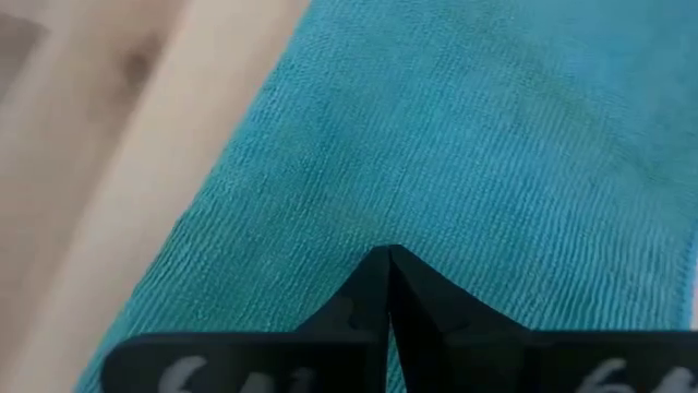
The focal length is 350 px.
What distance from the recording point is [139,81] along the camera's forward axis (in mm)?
115

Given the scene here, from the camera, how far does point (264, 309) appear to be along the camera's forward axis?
10.4 centimetres

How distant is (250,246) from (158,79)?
0.210ft

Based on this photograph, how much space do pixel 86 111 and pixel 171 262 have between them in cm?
5.8

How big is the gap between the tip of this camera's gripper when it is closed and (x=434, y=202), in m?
0.025

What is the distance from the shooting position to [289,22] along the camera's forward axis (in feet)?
0.404

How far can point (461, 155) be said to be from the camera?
11.8 cm

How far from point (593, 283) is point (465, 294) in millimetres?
68

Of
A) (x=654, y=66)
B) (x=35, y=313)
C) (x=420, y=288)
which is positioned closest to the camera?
(x=420, y=288)

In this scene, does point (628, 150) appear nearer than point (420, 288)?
No

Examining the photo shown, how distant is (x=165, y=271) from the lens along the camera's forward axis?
0.102 m

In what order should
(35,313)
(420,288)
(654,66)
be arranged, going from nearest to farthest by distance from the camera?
1. (420,288)
2. (35,313)
3. (654,66)

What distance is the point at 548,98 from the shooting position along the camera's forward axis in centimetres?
12.4

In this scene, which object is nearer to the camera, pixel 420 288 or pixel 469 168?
pixel 420 288

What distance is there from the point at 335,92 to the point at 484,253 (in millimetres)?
72

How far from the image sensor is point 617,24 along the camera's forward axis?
0.127 meters

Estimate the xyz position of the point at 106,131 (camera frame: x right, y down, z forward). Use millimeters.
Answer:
(-79, -22, 112)

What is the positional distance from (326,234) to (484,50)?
0.086 m

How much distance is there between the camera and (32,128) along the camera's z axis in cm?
11.2

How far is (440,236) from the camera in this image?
11.3 cm

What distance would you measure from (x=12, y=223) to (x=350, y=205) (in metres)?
0.103

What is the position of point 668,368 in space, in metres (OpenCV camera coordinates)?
(0.032, 0.017, 0.035)

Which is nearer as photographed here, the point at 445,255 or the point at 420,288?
the point at 420,288

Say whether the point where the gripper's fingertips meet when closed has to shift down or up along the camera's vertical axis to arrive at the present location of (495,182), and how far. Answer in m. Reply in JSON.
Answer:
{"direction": "up", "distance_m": 0.025}

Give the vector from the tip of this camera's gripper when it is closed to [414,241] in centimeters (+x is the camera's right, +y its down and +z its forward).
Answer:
(1.0, -0.6, 0.3)

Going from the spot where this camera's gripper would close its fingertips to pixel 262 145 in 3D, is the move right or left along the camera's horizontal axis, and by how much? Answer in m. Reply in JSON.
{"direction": "left", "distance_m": 0.039}

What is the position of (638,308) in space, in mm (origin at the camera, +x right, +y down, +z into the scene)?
(91, 34, 110)
